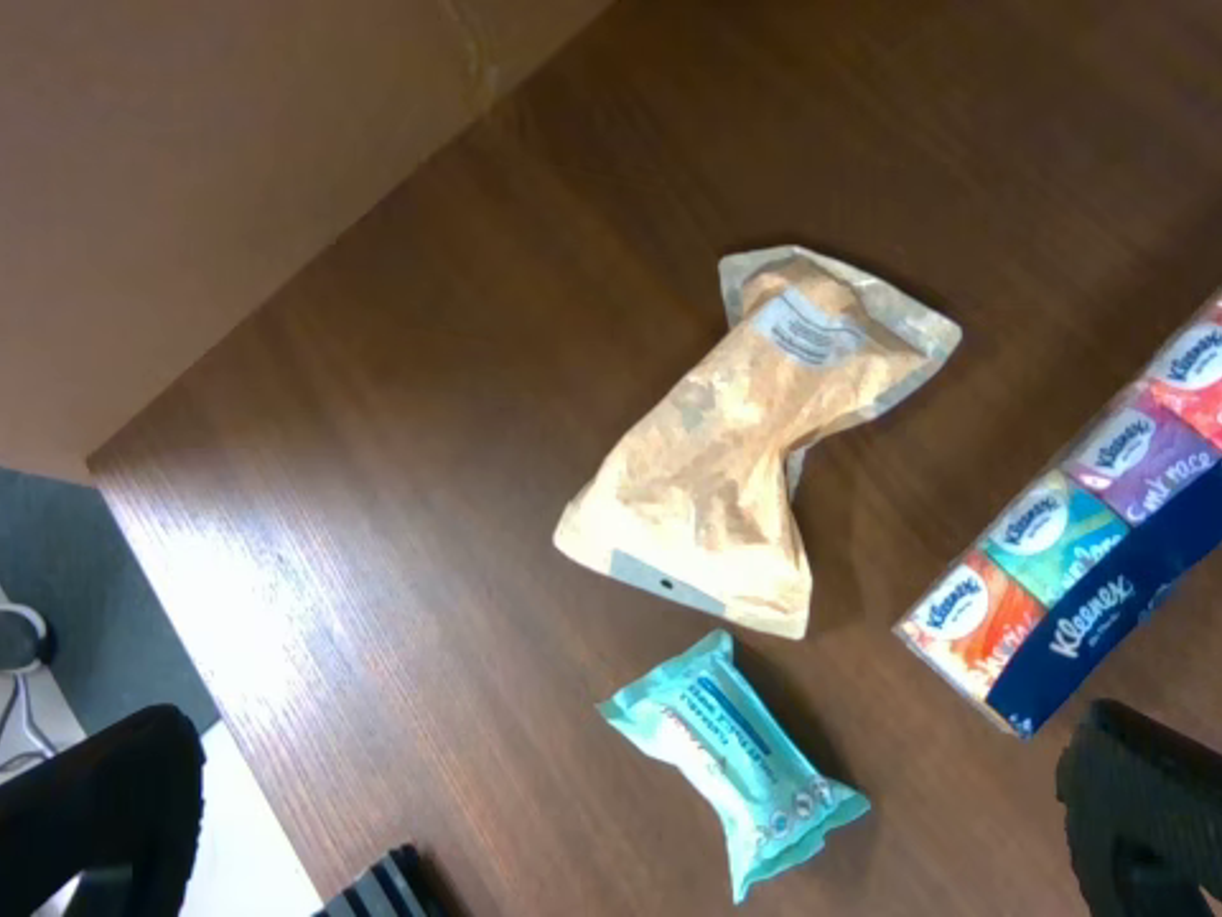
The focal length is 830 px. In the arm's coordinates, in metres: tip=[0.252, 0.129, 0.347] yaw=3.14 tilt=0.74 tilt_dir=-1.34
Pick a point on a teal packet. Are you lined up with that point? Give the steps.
Teal packet: pixel (693, 714)
Going straight down, the gripper lands at: (798, 699)
Error right in the picture ≈ -0.050 m
Error up in the picture ≈ -0.007 m
Picture right, in the arm's axes = (cos(yaw), sin(yaw)) = (cos(3.14), sin(3.14)) = (-1.000, 0.002)
Picture up, in the arm's axes = (-sin(yaw), cos(yaw)) = (-0.002, -1.000)
Move = error right × picture right + error up × picture up = -0.050 × (-1.000, 0.002) + (-0.007) × (-0.002, -1.000) = (0.050, 0.007) m
Goal = tip + move = (0.252, 0.129) + (0.050, 0.007) = (0.302, 0.136) m
Length of the move = √(0.050² + 0.007²) = 0.050 m
Lined up (within 0.02 m)? 0.050 ≥ 0.02, so no
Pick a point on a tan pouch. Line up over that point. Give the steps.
Tan pouch: pixel (675, 523)
Going straight down, the gripper lands at: (798, 699)
Error right in the picture ≈ -0.062 m
Error up in the picture ≈ 0.092 m
Picture right, in the arm's axes = (cos(yaw), sin(yaw)) = (cos(3.14), sin(3.14)) = (-1.000, 0.002)
Picture up, in the arm's axes = (-sin(yaw), cos(yaw)) = (-0.002, -1.000)
Move = error right × picture right + error up × picture up = -0.062 × (-1.000, 0.002) + 0.092 × (-0.002, -1.000) = (0.062, -0.092) m
Goal = tip + move = (0.252, 0.129) + (0.062, -0.092) = (0.314, 0.037) m
Length of the move = √(0.062² + (-0.092)²) = 0.111 m
Lined up to begin with (within 0.02 m)? 0.111 ≥ 0.02, so no
